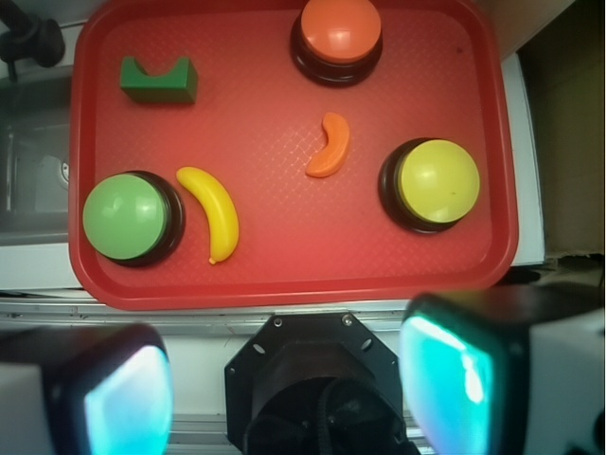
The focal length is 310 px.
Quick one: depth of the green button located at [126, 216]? 255 mm from the camera.
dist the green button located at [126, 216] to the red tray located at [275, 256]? It's about 133 mm.
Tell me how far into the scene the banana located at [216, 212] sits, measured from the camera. 275 mm, roughly.
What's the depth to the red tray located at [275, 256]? I'd estimate 295 mm.
